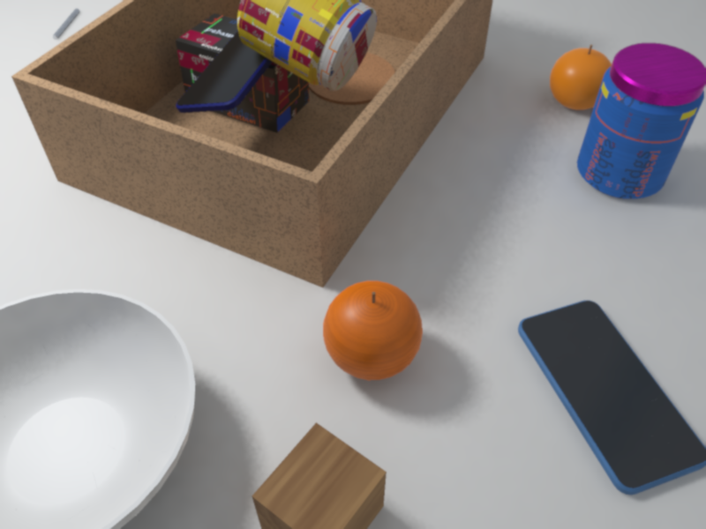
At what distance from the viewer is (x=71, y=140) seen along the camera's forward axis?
0.605 meters

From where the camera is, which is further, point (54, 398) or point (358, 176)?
point (358, 176)

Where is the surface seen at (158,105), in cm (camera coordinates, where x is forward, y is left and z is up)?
(74.7, 21.5, 17.6)

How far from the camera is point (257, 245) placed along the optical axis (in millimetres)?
582

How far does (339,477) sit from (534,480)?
145 mm

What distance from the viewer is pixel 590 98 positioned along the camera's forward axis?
71.0 centimetres

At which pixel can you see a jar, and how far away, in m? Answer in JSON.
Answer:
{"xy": [641, 119], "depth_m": 0.578}

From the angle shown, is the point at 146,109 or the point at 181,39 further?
the point at 146,109

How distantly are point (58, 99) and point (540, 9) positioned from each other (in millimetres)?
620

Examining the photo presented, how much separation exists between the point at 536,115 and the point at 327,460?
478mm

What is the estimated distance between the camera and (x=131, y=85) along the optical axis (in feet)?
2.308

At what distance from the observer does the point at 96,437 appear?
484 millimetres

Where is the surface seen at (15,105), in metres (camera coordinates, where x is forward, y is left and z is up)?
(0.753, 0.376, 0.177)

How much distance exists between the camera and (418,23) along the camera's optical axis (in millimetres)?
811

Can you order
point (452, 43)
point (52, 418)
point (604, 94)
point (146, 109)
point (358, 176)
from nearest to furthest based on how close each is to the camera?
1. point (52, 418)
2. point (358, 176)
3. point (604, 94)
4. point (452, 43)
5. point (146, 109)

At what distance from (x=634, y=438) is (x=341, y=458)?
214mm

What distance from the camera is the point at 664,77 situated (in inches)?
22.49

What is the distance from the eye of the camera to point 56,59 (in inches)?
23.84
